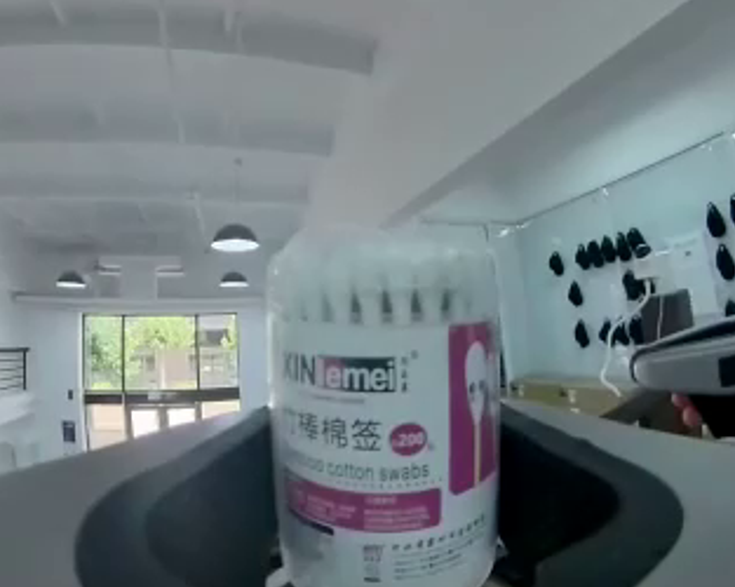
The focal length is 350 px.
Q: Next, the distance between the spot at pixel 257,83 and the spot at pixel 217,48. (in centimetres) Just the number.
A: 69.5
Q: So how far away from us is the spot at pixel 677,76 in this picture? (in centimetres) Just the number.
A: 194.4
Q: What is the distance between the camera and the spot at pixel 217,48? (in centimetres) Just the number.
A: 243.3
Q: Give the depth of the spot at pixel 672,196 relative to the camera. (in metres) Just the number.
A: 2.316
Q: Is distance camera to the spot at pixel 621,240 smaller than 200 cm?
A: No
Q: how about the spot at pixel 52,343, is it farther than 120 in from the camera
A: Yes
